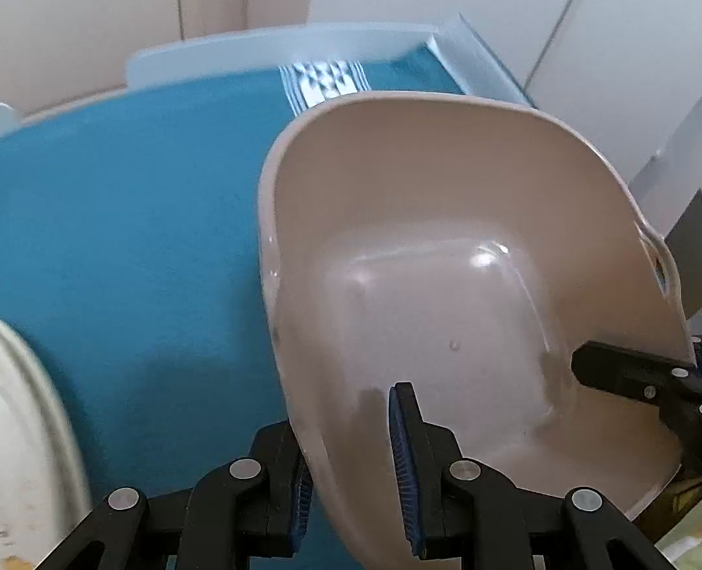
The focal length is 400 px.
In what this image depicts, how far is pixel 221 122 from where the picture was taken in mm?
261

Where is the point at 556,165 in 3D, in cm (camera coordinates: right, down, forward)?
(9.2, -5.5, 15.8)

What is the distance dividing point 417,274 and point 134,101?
262 millimetres

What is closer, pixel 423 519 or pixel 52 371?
pixel 423 519

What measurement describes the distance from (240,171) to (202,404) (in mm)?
145

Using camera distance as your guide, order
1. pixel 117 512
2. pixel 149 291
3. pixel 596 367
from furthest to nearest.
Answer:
1. pixel 149 291
2. pixel 596 367
3. pixel 117 512

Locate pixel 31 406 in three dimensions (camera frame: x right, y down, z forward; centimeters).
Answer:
(-15.5, 5.6, 14.2)

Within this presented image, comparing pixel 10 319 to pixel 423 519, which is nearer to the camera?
pixel 423 519

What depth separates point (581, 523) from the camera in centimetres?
5.6

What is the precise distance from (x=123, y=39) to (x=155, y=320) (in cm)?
122.0

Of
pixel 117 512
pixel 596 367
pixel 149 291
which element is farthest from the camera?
pixel 149 291

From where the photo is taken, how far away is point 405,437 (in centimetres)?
9.1

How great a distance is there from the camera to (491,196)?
0.581 feet

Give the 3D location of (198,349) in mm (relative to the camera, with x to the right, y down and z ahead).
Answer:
(-73, 30, 183)

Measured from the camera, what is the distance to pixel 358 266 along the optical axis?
0.573 feet

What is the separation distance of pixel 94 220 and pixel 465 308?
0.718ft

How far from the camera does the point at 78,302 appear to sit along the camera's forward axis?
0.601 ft

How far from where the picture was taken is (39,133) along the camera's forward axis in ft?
0.787

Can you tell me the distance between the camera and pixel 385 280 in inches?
6.89

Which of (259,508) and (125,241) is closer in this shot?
(259,508)

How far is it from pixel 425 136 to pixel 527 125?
0.046m

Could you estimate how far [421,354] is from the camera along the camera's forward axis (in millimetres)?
165

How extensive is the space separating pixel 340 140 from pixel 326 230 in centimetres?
3.9
